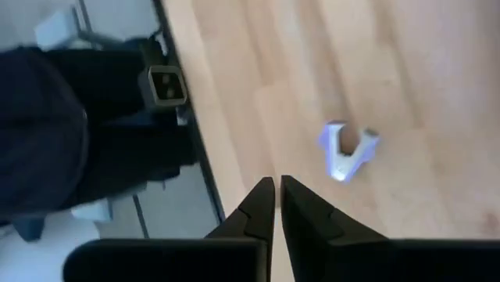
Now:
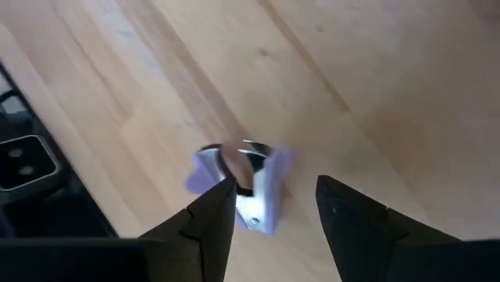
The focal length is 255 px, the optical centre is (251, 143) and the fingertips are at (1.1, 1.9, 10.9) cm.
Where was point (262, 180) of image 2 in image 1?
[362, 149]
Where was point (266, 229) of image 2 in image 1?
[346, 177]
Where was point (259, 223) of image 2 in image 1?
[343, 173]
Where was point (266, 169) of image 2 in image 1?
[371, 144]
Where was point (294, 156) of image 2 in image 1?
[382, 140]
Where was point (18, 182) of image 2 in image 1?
[165, 99]
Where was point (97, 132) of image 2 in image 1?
[231, 86]
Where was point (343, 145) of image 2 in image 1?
[412, 143]
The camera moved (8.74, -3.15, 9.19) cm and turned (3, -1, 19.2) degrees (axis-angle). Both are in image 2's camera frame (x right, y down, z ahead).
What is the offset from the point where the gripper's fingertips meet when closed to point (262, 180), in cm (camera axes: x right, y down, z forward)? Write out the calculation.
Same point in image 1: (362, 149)
Lens distortion: small
Corrected for the turn = (362, 149) rotated by (-3, 1, -19.2) degrees = (365, 124)
Parallax in x = 365 - 262 = 103 px
Pixels from centre = 365 - 251 = 114 px
Depth = (focal length * move right - pixels from centre * move ahead) / parallax = (255 * 8.74 - 114 * 9.19) / 103 = (2228.7 - 1047.66) / 103 = 1181.04 / 103 = 11.5 cm
Right of the camera = (x - centre x) * depth / focal length = (262 - 251) * 11.5 / 255 = 0.5 cm
Down from the camera = (y - centre y) * depth / focal length = (180 - 143) * 11.5 / 255 = 1.7 cm
Offset = (right, down, depth) - fingertips = (0.5, 1.7, 11.5) - (1.1, 1.9, 10.9) = (-0.6, -0.2, 0.6) cm
Between the fingers? maybe
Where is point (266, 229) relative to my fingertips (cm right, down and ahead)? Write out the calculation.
Same point in image 1: (346, 177)
Lens distortion: small
Corrected for the turn = (346, 177) rotated by (-3, 1, -19.2) degrees = (360, 156)
Parallax in x = 360 - 266 = 94 px
Pixels from centre = 360 - 251 = 109 px
Depth = (focal length * move right - pixels from centre * move ahead) / parallax = (255 * 8.74 - 109 * 9.19) / 94 = (2228.7 - 1001.71) / 94 = 1226.99 / 94 = 13.1 cm
Right of the camera = (x - centre x) * depth / focal length = (266 - 251) * 13.1 / 255 = 0.8 cm
Down from the camera = (y - centre y) * depth / focal length = (229 - 143) * 13.1 / 255 = 4.4 cm
Offset = (right, down, depth) - fingertips = (0.8, 4.4, 13.1) - (1.1, 1.9, 10.9) = (-0.3, 2.5, 2.2) cm
Between the fingers? no
